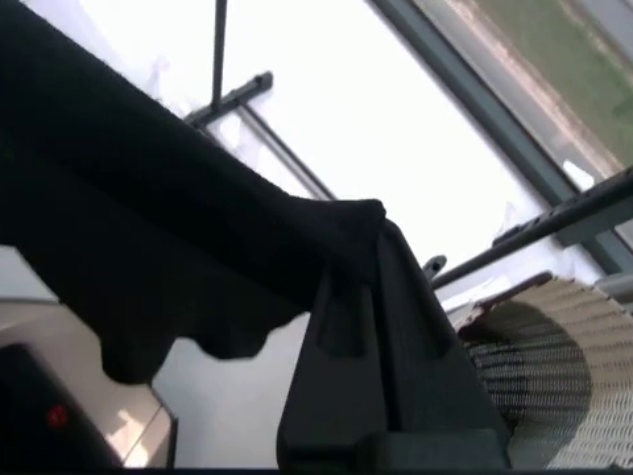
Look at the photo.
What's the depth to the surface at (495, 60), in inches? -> I'd say 52.8 in.
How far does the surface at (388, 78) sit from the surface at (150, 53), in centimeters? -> About 71.7 cm.
